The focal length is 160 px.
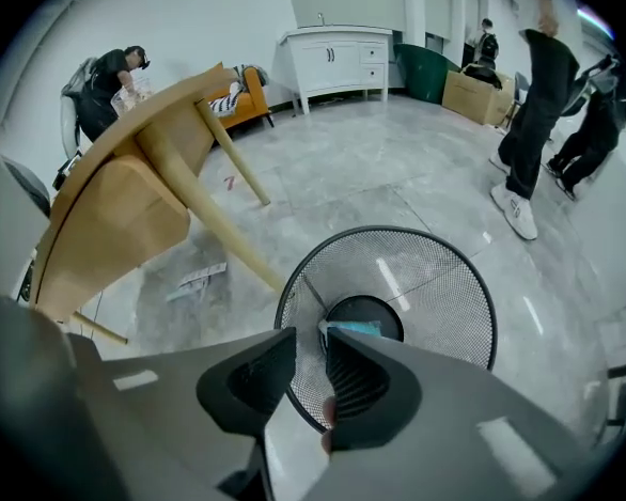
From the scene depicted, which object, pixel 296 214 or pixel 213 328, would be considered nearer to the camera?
pixel 213 328

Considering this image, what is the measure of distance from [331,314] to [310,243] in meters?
0.235

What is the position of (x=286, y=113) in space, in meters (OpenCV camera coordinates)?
(-0.285, -1.498, 1.457)

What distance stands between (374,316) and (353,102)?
2.110 meters

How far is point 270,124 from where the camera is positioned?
1219mm

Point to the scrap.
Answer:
(356,329)

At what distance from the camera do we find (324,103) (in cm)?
149.8

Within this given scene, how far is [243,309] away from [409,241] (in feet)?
1.490

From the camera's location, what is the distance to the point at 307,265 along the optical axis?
18.4 cm

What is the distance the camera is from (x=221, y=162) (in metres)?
1.033

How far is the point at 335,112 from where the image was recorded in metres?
1.227

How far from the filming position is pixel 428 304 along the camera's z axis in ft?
1.183

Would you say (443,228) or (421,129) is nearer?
(443,228)

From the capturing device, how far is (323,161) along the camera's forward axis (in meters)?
0.763

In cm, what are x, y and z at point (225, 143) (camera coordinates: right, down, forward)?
(-28.2, -34.7, 43.3)

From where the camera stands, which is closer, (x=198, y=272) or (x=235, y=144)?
(x=198, y=272)

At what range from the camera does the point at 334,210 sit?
0.574 m

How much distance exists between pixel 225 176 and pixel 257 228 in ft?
1.882
